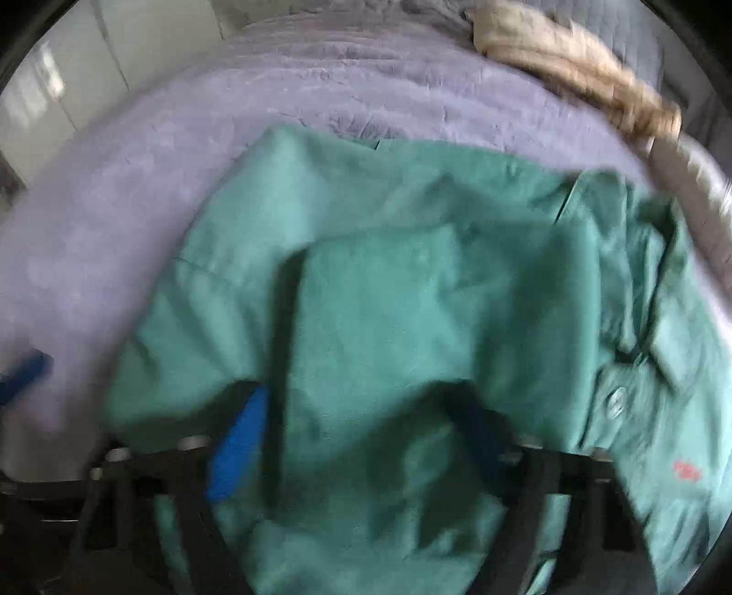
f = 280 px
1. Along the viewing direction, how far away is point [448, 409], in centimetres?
10.3
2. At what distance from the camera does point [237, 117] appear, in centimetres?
20.2
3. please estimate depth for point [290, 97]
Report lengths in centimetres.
21.9
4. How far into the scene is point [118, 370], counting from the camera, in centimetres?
10.3
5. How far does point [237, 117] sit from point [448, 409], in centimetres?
28.5
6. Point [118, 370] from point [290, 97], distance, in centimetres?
27.7
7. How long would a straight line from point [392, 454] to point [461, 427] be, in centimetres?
2.8
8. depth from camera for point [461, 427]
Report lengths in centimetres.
9.4
